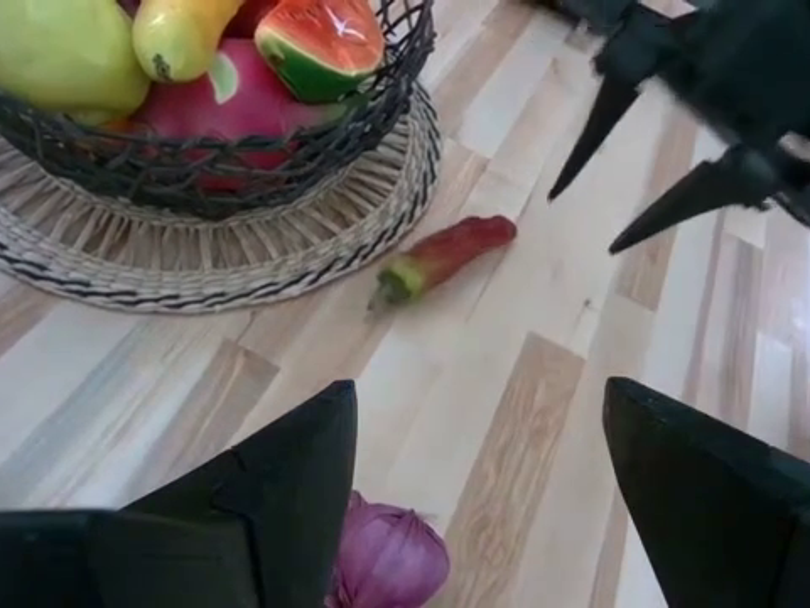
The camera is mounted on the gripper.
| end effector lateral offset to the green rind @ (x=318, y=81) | 0.08 meters to the left. |
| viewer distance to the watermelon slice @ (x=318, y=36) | 0.32 meters. |
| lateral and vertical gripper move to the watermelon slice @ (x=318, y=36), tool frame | 0.08 meters to the left / 0.10 meters up. |
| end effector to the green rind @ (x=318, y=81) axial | 0.26 meters. |
